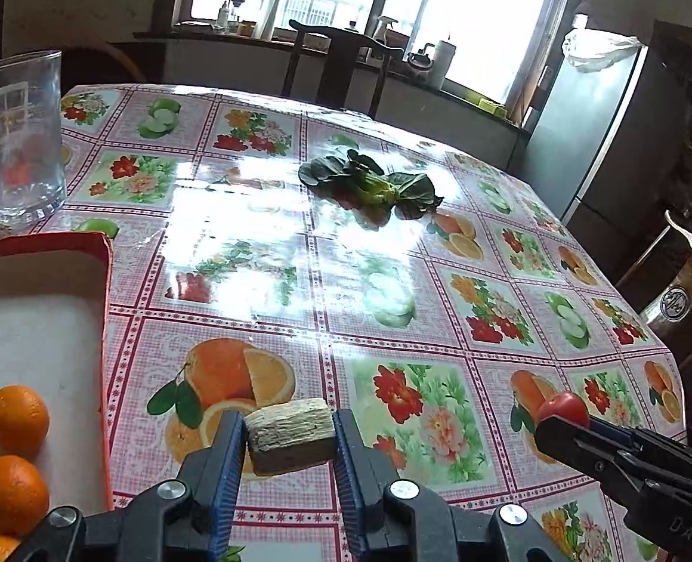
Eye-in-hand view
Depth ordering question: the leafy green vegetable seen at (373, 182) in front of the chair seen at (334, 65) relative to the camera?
yes
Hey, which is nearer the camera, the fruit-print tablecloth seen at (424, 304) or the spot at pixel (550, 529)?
It's the spot at pixel (550, 529).
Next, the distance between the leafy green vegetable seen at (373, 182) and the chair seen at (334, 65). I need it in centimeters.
They're about 119.1 cm apart.
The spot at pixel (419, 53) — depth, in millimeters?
The spot at pixel (419, 53) sits about 1481 mm away.
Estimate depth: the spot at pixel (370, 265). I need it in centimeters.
Close to 33.3 cm.
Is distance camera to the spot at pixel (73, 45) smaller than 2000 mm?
yes
